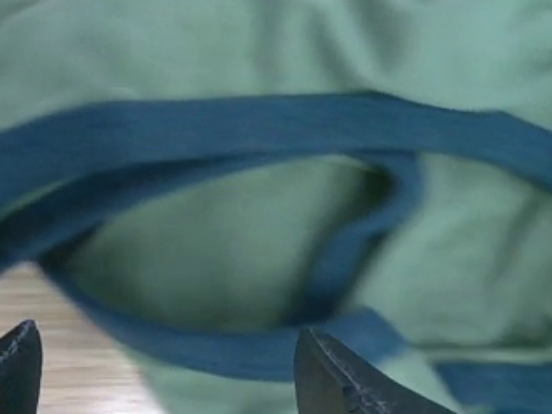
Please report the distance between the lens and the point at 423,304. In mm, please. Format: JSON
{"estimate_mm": 231}
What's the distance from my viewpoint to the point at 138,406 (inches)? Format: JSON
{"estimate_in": 8.2}
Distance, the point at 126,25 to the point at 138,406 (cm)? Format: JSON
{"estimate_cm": 11.4}
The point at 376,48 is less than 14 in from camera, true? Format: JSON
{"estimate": true}
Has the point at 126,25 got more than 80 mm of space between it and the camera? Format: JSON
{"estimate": true}
